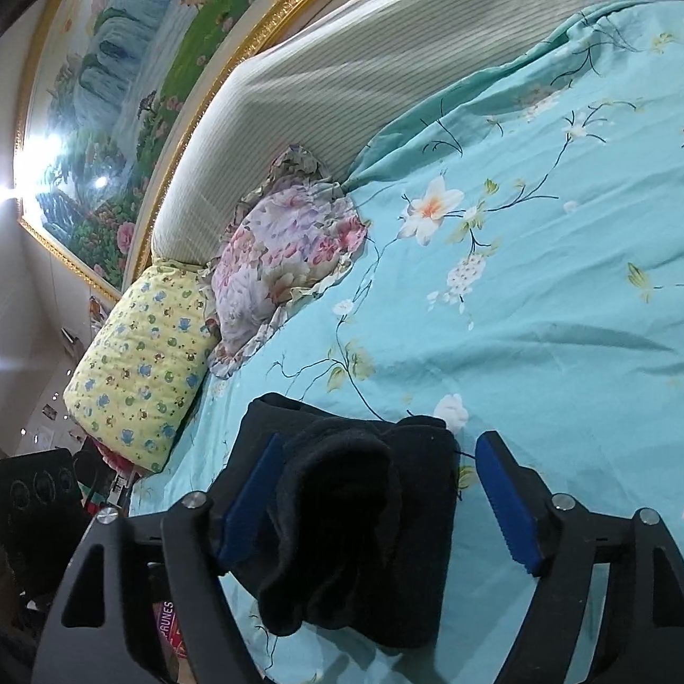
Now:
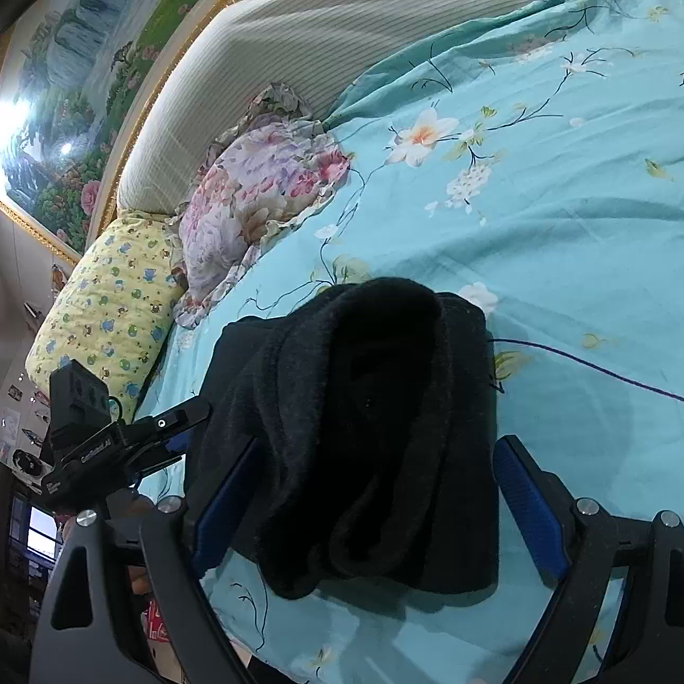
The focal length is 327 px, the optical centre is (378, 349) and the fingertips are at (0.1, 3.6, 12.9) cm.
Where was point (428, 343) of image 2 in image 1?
[383, 481]
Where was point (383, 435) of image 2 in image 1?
[344, 543]
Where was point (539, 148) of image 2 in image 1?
[531, 241]
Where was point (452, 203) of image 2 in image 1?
[449, 297]
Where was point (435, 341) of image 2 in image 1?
[389, 480]
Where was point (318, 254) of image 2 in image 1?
[334, 333]
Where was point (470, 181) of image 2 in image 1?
[467, 273]
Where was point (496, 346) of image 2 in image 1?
[462, 459]
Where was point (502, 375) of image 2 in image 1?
[462, 486]
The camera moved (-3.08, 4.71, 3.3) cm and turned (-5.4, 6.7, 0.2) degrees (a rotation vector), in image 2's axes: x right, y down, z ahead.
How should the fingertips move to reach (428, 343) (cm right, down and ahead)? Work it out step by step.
Same point in image 1: (383, 481)
Lens distortion: too large to triangulate
Depth ≈ 11.4 cm
Right of the camera = (x - centre x) × depth / focal length = (428 - 378) × 11.4 / 327 = 1.7 cm
Down from the camera = (y - centre y) × depth / focal length = (343 - 349) × 11.4 / 327 = -0.2 cm
From the fingertips = (right, down, depth) - fingertips = (1.7, -0.2, 11.4) - (0.1, 3.6, 12.9) = (1.6, -3.8, -1.5) cm
Would the fingertips close on that exact spot? no
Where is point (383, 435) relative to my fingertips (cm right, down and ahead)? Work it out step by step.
Same point in image 1: (344, 543)
Lens distortion: significant, but it mostly cancels in the depth
Corrected for the turn = (344, 543) rotated by (5.4, -6.7, -0.2) degrees = (308, 507)
Disparity in x = 308 - 383 = -75 px
Pixels from centre = 308 - 378 = -70 px
Depth = (focal length × move right - pixels from centre × move ahead) / disparity = (327 × (-3.08) - (-70) × 3.3) / (-75) = (-1007.16 - (-231)) / (-75) = -776.16 / (-75) = 10.3 cm
Right of the camera = (x - centre x) × depth / focal length = (383 - 378) × 10.3 / 327 = 0.2 cm
Down from the camera = (y - centre y) × depth / focal length = (435 - 349) × 10.3 / 327 = 2.7 cm
From the fingertips = (right, down, depth) - fingertips = (0.2, 2.7, 10.3) - (0.1, 3.6, 12.9) = (0.1, -0.9, -2.6) cm
Would the fingertips close on that exact spot? maybe
